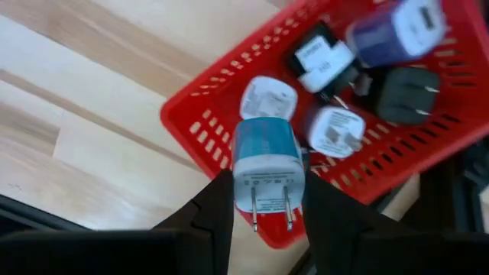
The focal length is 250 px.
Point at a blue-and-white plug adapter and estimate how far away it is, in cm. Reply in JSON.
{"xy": [263, 149], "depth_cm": 9.9}
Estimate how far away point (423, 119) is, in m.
0.14
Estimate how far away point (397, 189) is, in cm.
19.9
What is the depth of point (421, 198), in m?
0.20
